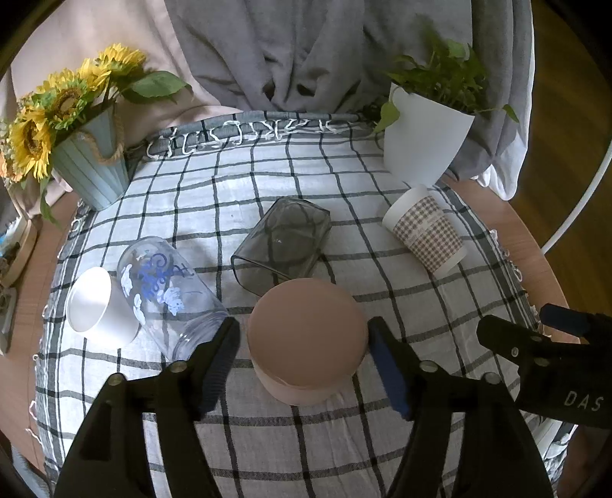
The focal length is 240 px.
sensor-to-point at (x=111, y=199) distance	299 mm
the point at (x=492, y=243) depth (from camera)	274 mm
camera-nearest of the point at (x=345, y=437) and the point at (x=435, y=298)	The point at (x=345, y=437)
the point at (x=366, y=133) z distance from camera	415 mm
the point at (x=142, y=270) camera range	156 mm
